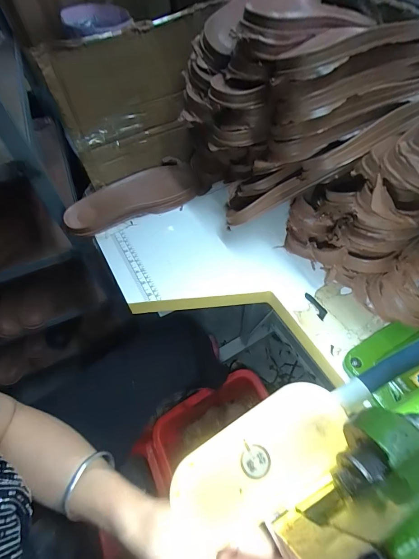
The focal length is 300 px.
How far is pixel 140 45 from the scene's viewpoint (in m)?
0.525

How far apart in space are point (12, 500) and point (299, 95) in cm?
48.4

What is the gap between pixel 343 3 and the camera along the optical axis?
1.581ft

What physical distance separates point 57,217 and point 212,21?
457 millimetres

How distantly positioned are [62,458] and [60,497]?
0.033 m

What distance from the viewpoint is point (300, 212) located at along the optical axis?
487 mm

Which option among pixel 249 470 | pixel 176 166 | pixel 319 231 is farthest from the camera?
pixel 176 166

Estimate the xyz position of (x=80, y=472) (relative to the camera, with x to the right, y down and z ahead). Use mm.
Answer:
(-126, 187, 295)

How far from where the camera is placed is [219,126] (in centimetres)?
44.4

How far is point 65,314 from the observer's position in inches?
36.52

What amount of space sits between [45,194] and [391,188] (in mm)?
582

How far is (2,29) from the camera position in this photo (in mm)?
1198

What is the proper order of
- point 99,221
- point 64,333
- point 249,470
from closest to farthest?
point 249,470 < point 99,221 < point 64,333

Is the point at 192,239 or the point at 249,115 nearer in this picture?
the point at 249,115

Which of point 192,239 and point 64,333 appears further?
point 64,333

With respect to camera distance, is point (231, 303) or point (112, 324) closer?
point (231, 303)

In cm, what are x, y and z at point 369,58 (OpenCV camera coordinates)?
(17.9, -24.8, 34.0)

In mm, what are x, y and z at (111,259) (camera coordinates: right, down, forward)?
(-178, -37, 552)

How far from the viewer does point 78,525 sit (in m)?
0.346

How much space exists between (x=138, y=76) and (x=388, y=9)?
0.441m

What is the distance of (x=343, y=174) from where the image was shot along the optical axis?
41.6 cm

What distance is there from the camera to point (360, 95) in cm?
35.3

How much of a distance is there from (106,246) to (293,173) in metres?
0.354
